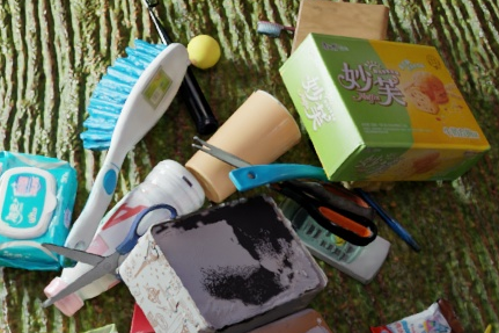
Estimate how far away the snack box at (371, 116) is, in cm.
120.8
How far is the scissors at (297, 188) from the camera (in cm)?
115.8
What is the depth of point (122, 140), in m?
1.15
